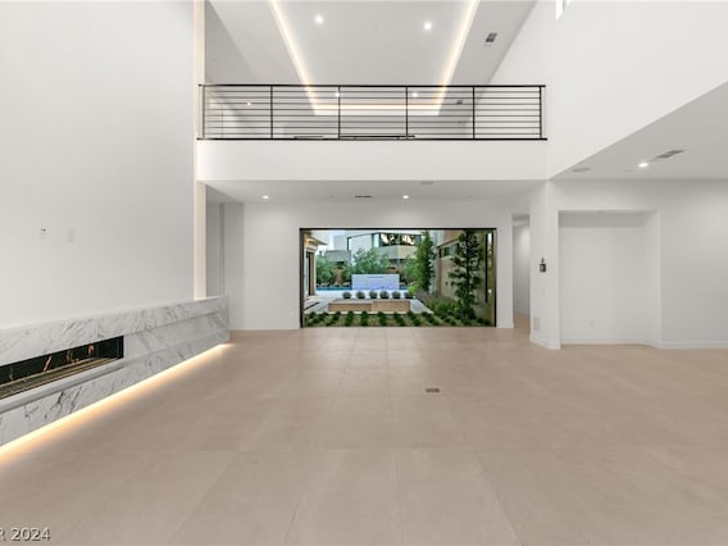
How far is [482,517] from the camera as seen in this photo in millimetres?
2173

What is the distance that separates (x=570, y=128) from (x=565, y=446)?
189 inches

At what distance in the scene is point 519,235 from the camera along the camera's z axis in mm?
12227

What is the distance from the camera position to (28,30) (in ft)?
12.0

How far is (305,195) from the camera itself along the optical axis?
27.4 feet

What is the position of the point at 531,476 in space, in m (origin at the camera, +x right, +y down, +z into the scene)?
(1.14, 1.38, 2.59)

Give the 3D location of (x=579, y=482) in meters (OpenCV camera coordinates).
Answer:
(1.42, 1.38, 2.50)

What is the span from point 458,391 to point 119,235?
14.6ft

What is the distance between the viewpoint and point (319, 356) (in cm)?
644

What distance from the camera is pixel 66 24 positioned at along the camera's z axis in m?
4.08

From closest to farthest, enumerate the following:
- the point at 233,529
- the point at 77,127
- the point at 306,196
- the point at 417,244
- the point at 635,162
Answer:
the point at 233,529, the point at 77,127, the point at 635,162, the point at 306,196, the point at 417,244

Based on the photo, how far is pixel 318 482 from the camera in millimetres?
2586

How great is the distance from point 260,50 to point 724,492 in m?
9.19

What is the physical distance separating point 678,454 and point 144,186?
6396mm

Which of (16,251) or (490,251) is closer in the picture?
(16,251)

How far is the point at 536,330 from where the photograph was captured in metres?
7.34

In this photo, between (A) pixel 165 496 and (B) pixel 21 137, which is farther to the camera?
(B) pixel 21 137

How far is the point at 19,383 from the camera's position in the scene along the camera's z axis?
3.60 meters

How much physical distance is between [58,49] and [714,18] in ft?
20.0

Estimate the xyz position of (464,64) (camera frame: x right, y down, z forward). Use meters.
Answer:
(2.23, -4.60, 8.50)

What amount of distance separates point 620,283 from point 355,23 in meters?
7.01

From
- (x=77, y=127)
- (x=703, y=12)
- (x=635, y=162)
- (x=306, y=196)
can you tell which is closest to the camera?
(x=703, y=12)

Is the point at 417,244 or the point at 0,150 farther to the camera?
the point at 417,244
